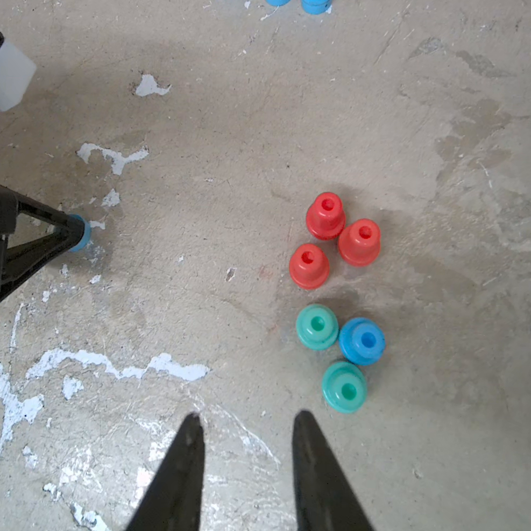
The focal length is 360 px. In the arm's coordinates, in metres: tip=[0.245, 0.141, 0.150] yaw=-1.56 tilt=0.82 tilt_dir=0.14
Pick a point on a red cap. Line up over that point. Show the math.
Red cap: pixel (360, 239)
Spot straight below the gripper: (278, 395)
Offset right in the picture ≈ 0.052 m
Offset up in the picture ≈ 0.081 m
Picture right, in the arm's axes = (cos(yaw), sin(yaw)) = (cos(-1.56), sin(-1.56)) = (0.011, -1.000)
Picture up, in the arm's axes = (-sin(yaw), cos(yaw)) = (1.000, 0.011)
Move = offset right · picture right + offset up · picture up = 0.052 · (0.011, -1.000) + 0.081 · (1.000, 0.011) = (0.082, -0.051) m
Target = tip + move = (0.245, 0.141) + (0.082, -0.051) = (0.327, 0.090) m
Length of the move = √(0.082² + (-0.051)²) = 0.097 m
Lined up already (within 0.02 m)? 0.097 ≥ 0.02, so no
